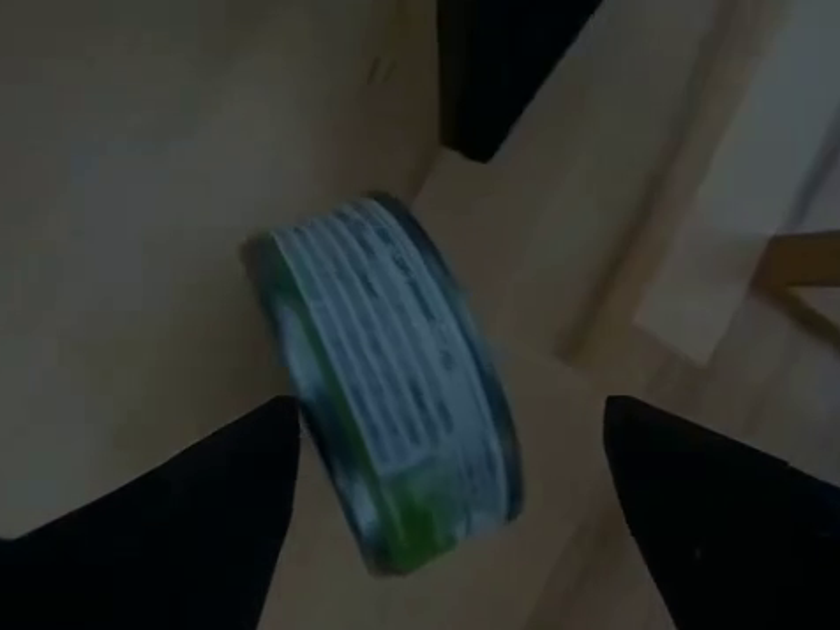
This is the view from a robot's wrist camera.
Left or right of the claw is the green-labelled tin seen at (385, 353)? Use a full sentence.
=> Relative to the gripper, the green-labelled tin is on the left.
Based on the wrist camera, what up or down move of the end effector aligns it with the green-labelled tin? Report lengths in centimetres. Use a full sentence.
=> According to the wrist camera, the green-labelled tin sits relative to the claw's center line at 1.7 centimeters up.
